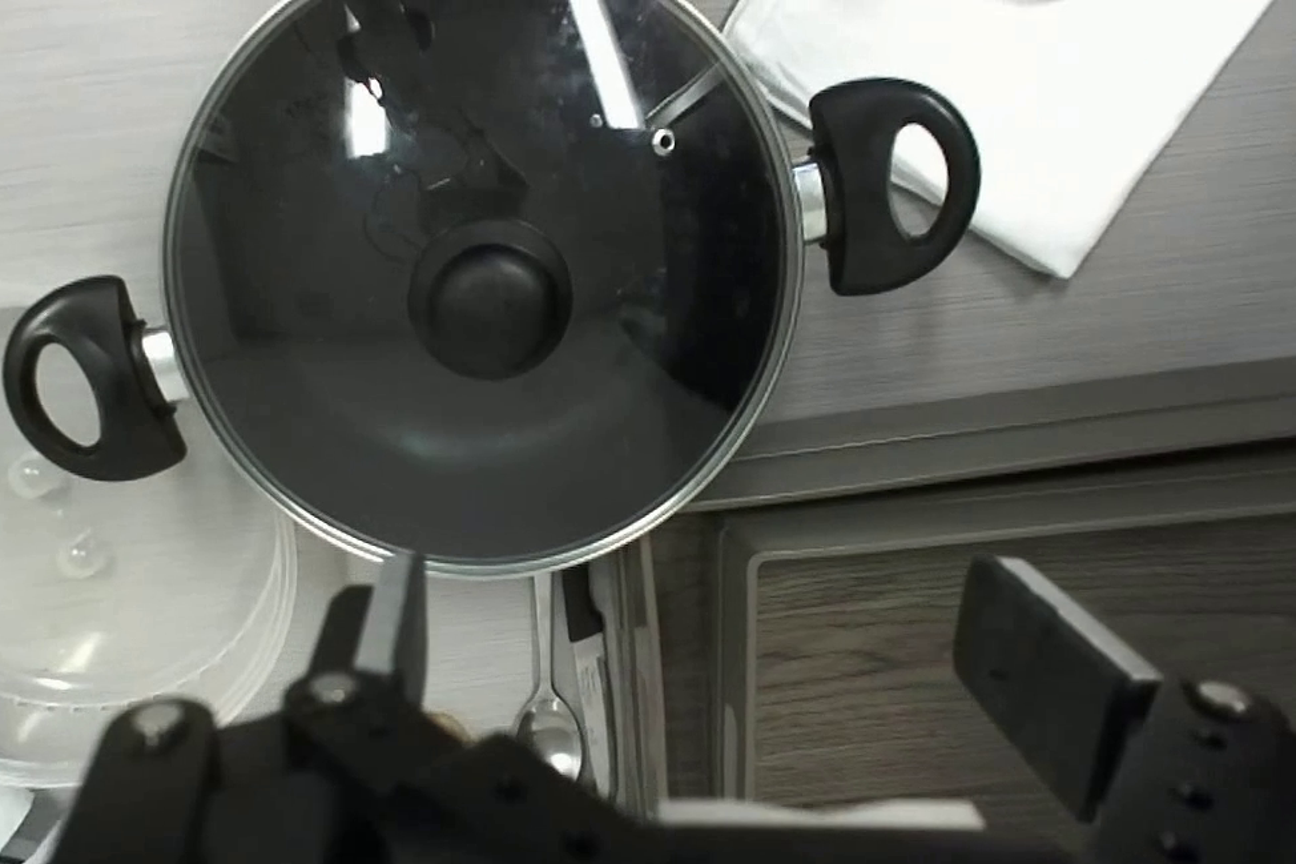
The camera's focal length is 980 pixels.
In image coordinates where x increases rightward, what sign, negative or positive, does the horizontal displacement from the pot handle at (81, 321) to the lid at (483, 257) have?
Answer:
positive
A mislabeled point sits on the lid although it was supposed to mark the pot handle. Is the mistake an offset to the left or right?
Answer:
right
